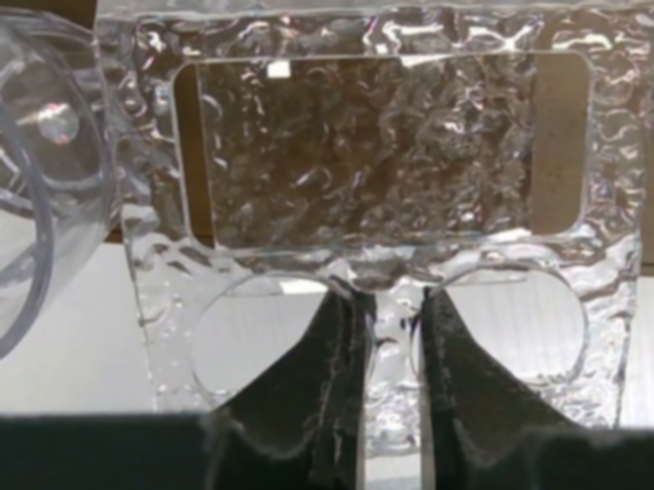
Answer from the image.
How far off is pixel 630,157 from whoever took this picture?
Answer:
~123 mm.
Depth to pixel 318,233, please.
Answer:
~133 mm.
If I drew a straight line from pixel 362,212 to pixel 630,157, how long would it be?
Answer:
~53 mm.
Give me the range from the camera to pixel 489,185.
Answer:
~128 mm.
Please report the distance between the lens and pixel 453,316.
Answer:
~120 mm.
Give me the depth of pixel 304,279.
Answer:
~137 mm.
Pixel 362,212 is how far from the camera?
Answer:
~132 mm.
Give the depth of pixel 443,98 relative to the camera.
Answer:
~122 mm.
